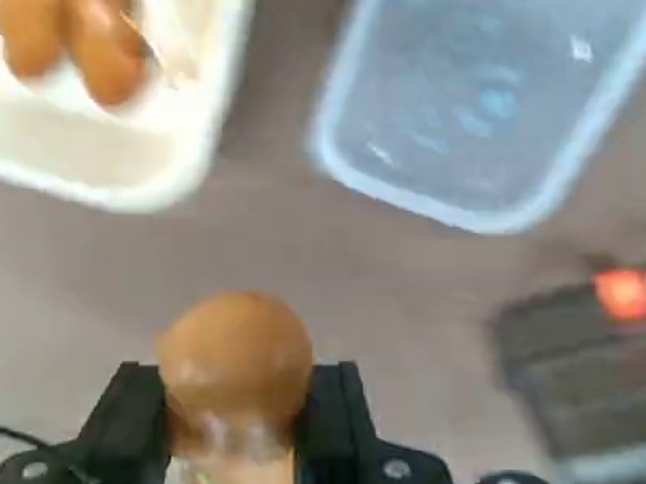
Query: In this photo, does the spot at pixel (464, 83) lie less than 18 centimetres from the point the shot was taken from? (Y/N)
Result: N
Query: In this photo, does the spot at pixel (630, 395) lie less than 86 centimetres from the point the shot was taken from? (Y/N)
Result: Y
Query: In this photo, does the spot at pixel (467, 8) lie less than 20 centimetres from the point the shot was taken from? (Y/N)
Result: N
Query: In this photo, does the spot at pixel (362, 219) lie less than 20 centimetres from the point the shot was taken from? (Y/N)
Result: N
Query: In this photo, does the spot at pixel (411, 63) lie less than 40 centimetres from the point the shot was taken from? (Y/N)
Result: Y
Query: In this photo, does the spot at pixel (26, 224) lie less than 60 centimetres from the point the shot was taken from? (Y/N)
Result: Y
